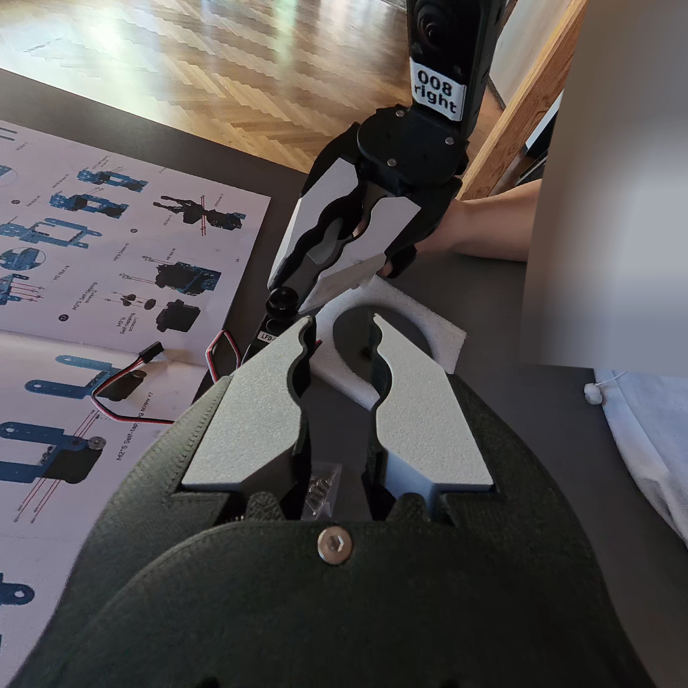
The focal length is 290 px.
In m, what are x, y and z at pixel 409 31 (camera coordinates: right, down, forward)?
(0.035, -0.167, 0.154)

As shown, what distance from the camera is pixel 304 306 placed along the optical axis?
0.183 metres

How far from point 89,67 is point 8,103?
124.11 inches

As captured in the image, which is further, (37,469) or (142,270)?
(142,270)

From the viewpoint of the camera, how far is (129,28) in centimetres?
273.9

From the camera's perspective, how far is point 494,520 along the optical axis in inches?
2.24

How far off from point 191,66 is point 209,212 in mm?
3632

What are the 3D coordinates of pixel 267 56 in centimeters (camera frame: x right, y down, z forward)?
(-86.4, -326.3, 327.5)

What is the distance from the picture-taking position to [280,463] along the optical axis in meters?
0.068

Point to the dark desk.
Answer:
(521,428)

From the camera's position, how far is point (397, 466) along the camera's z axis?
0.223 ft

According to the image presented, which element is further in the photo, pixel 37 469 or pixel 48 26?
pixel 48 26

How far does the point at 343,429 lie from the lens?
20.4 cm

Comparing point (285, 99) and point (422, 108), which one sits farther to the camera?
point (285, 99)

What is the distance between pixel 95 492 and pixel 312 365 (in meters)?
0.137

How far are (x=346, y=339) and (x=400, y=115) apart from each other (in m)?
0.166

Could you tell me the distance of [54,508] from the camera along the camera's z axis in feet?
0.457

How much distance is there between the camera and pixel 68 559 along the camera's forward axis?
0.437 ft
